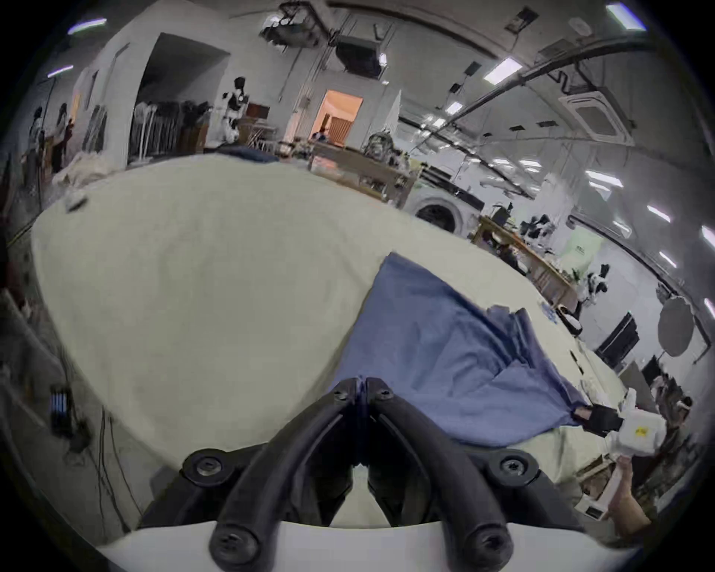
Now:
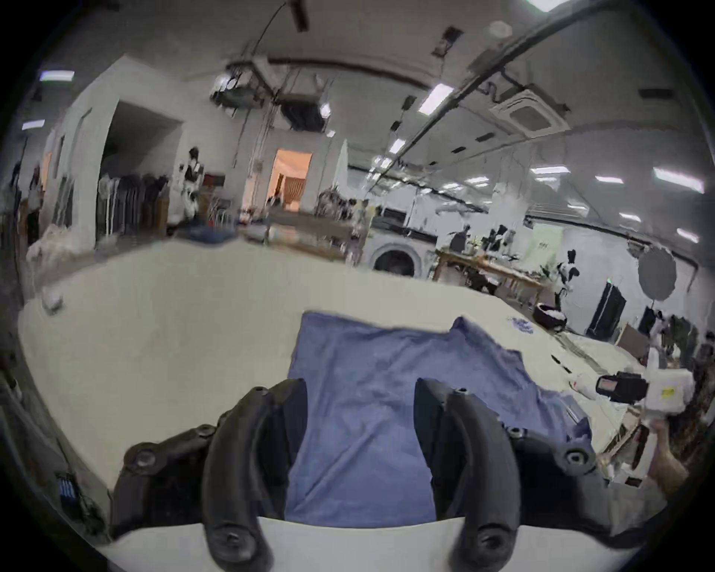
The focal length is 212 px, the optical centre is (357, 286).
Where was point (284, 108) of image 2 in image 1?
[340, 50]
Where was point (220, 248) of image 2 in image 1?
[263, 166]
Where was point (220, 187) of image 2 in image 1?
[262, 119]
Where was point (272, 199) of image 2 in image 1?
[317, 135]
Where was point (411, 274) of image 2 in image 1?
[451, 232]
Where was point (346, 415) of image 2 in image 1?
[392, 340]
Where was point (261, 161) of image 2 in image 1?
[309, 98]
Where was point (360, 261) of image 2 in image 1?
[401, 209]
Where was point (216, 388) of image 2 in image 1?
[249, 288]
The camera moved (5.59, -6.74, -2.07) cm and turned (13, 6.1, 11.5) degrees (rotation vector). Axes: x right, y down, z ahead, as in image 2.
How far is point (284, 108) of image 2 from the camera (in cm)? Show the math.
Same point in image 1: (340, 50)
Lens distortion: too large to triangulate
Estimated depth ≈ 392.7 cm
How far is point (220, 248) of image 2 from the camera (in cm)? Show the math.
Same point in image 1: (263, 166)
Lens distortion: too large to triangulate
Estimated depth ≈ 83.0 cm
